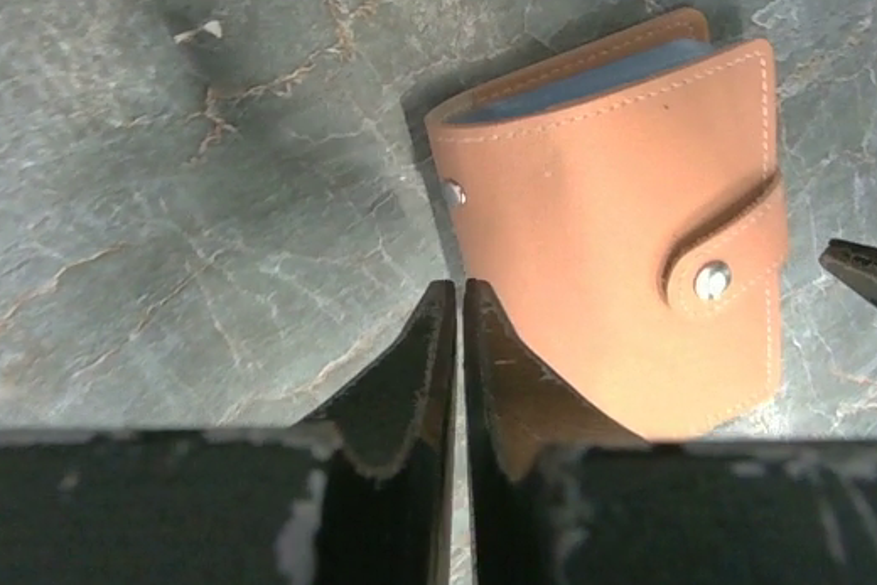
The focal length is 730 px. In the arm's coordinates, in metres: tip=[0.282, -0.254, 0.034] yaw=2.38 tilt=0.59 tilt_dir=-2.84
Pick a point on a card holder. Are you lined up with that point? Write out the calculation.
Card holder: pixel (613, 187)
Going straight down, the gripper lands at: (425, 246)
Gap right in the picture ≈ 0.034 m
Gap up in the picture ≈ 0.020 m
Picture right, in the arm's axes = (cos(yaw), sin(yaw)) = (cos(2.38), sin(2.38)) = (-0.724, 0.690)
Picture up, in the arm's axes = (-sin(yaw), cos(yaw)) = (-0.690, -0.724)
Move = gap right × picture right + gap up × picture up = 0.034 × (-0.724, 0.690) + 0.020 × (-0.690, -0.724) = (-0.038, 0.009) m
Goal = tip + move = (0.282, -0.254) + (-0.038, 0.009) = (0.244, -0.245) m
Length of the move = √((-0.038)² + 0.009²) = 0.039 m
Lined up (within 0.02 m)? 0.039 ≥ 0.02, so no
